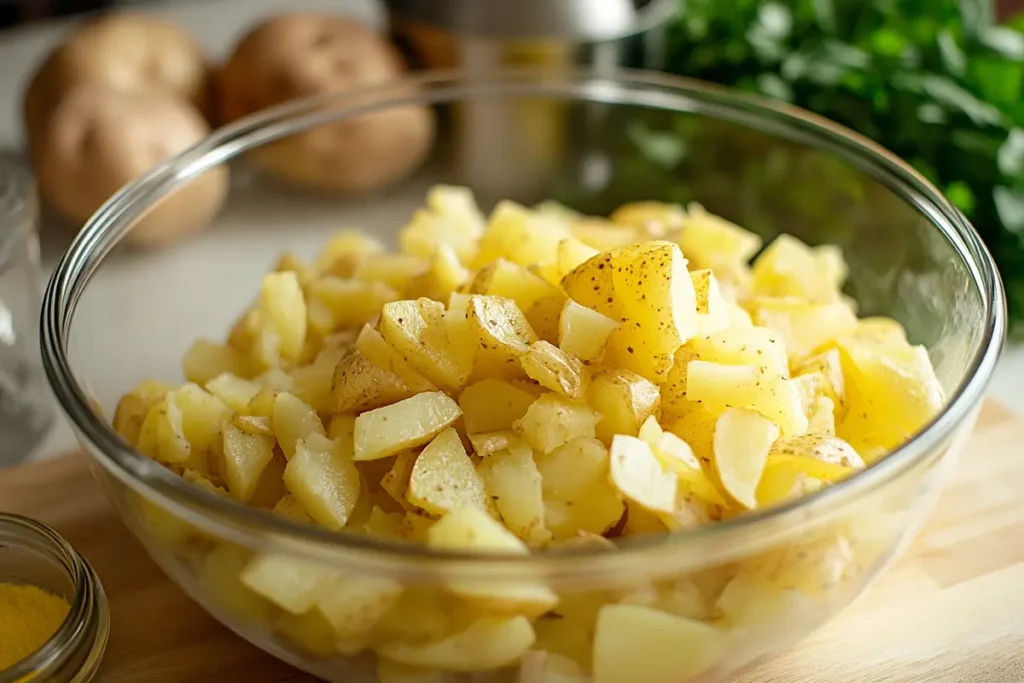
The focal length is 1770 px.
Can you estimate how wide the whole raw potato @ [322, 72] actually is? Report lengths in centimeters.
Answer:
6.9 centimetres
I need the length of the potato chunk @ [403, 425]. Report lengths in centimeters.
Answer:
2.7 centimetres
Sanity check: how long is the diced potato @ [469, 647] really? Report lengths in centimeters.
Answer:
3.4 centimetres
